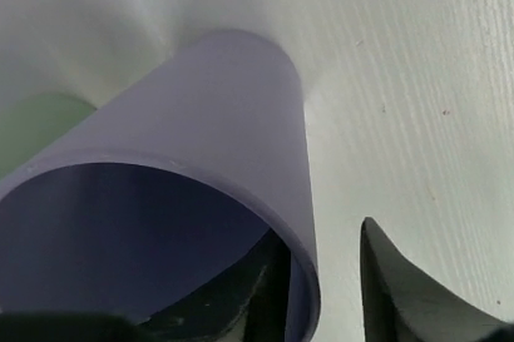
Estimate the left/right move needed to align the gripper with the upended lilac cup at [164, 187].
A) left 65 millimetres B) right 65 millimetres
A
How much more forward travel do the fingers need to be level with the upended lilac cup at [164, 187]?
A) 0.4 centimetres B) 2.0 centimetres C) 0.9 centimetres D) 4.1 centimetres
D
